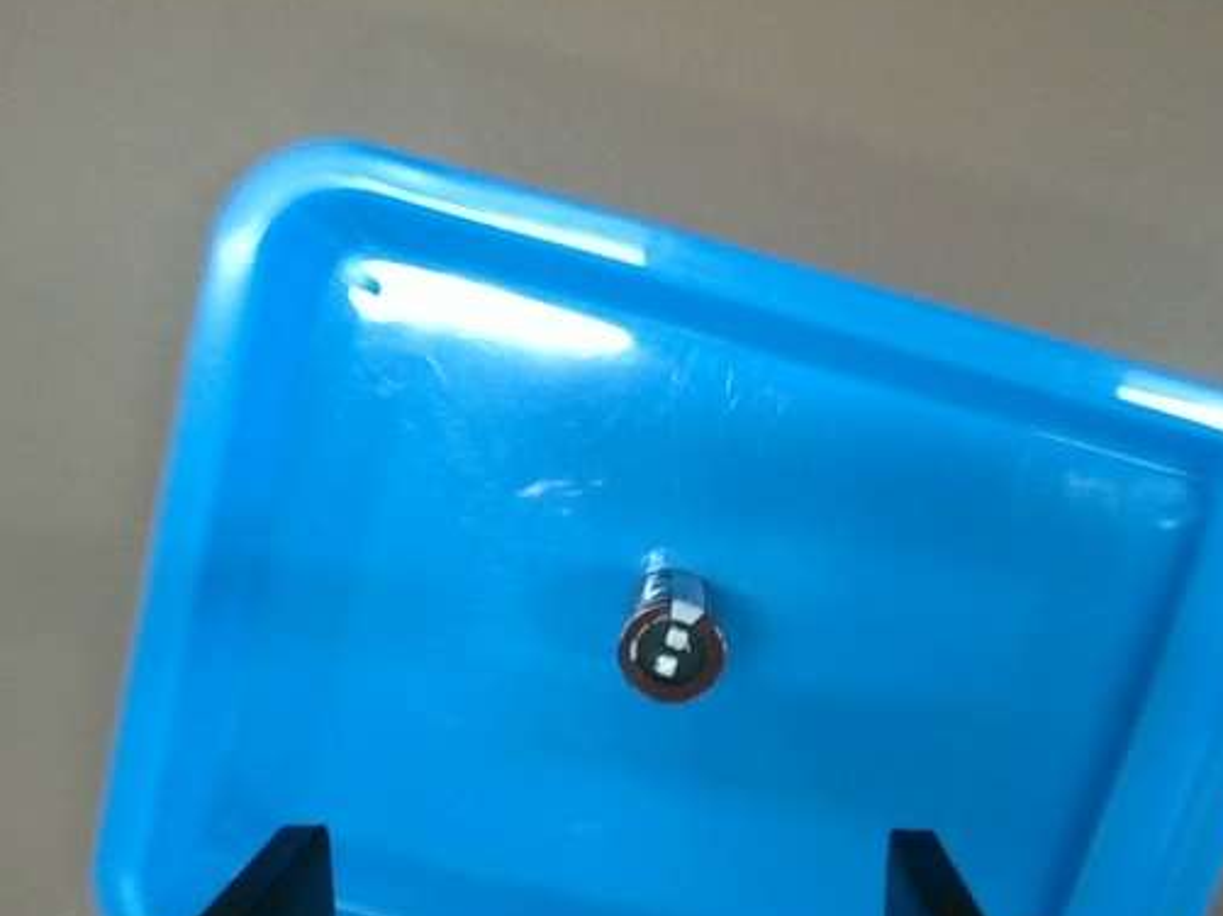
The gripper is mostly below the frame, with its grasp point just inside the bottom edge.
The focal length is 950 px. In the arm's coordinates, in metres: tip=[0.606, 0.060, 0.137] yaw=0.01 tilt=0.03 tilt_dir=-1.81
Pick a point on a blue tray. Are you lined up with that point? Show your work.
Blue tray: pixel (1019, 571)
Where the gripper would land: (639, 668)
Gap right in the picture ~ 0.121 m
Gap up in the picture ~ 0.029 m
Picture right, in the arm's axes = (cos(yaw), sin(yaw)) = (cos(0.01), sin(0.01)) = (1.000, 0.010)
Picture up, in the arm's axes = (-sin(yaw), cos(yaw)) = (-0.010, 1.000)
Move = gap right * picture right + gap up * picture up = 0.121 * (1.000, 0.010) + 0.029 * (-0.010, 1.000) = (0.121, 0.030) m
Goal = tip + move = (0.606, 0.060) + (0.121, 0.030) = (0.727, 0.090) m
Length of the move = sqrt(0.121**2 + 0.030**2) = 0.125 m
Lined up (within 0.02 m)? 0.125 >= 0.02, so no
